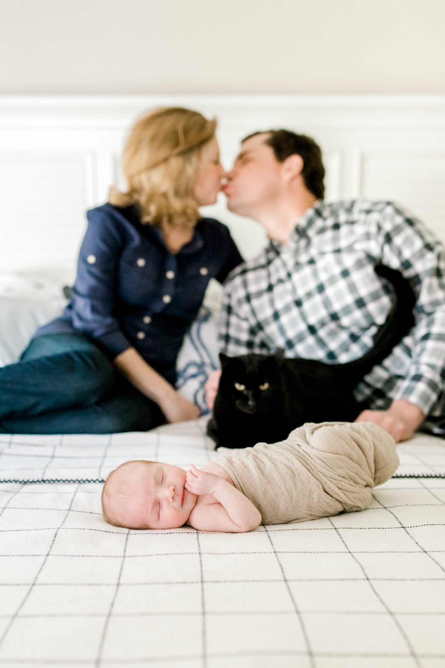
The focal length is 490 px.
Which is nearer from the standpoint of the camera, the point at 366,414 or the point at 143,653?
the point at 143,653

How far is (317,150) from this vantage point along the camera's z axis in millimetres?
1726

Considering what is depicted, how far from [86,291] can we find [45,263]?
26.4 inches

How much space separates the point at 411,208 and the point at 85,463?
66.6 inches

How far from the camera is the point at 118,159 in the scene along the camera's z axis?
2.01 metres

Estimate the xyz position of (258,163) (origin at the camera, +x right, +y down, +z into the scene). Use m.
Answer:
(0.12, -0.58, 1.65)

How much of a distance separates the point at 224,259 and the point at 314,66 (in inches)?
36.1

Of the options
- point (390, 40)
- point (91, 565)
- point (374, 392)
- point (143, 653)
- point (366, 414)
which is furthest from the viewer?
point (390, 40)

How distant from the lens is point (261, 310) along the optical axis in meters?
1.65

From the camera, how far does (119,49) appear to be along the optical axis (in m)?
1.90

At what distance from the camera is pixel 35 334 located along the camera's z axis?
152 cm

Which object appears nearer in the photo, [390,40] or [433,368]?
[433,368]

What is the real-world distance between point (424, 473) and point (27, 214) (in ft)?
5.84

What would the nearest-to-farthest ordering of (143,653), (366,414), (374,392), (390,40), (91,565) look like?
1. (143,653)
2. (91,565)
3. (366,414)
4. (374,392)
5. (390,40)

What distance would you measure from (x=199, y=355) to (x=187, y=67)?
118cm

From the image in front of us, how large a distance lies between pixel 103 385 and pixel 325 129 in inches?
55.3

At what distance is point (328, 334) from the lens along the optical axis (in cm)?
154

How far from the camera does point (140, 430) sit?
1352 millimetres

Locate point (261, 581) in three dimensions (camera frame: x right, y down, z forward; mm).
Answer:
(48, 306, 605)

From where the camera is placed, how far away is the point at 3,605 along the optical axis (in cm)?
56

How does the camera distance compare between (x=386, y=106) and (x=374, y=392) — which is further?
(x=386, y=106)

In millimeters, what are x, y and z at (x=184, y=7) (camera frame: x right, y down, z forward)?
(-142, -1230, 1841)

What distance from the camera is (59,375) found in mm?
1263
